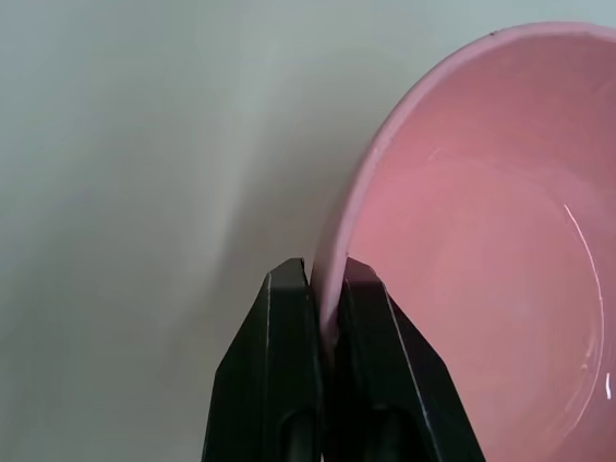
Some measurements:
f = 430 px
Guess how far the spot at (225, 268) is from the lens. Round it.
14 centimeters from the camera.
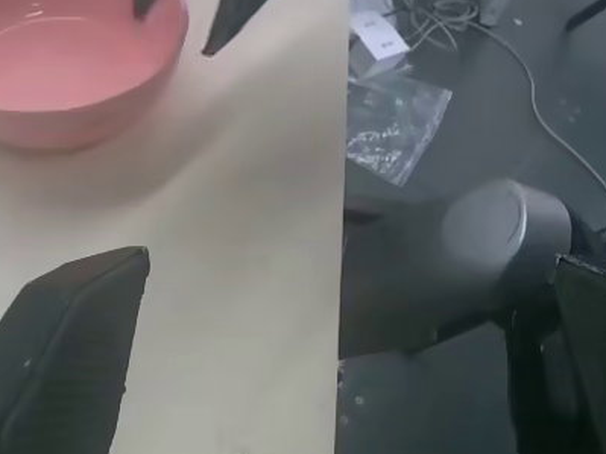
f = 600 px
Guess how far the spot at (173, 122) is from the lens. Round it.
31 centimeters from the camera.
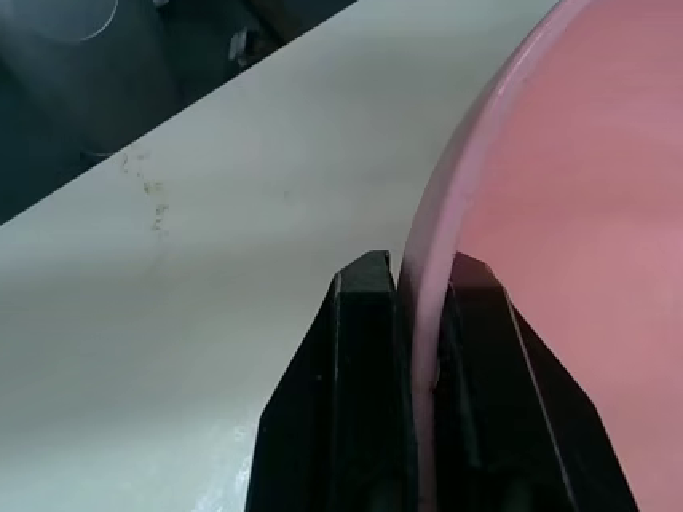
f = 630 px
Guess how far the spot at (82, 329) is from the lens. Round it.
26 centimeters from the camera.
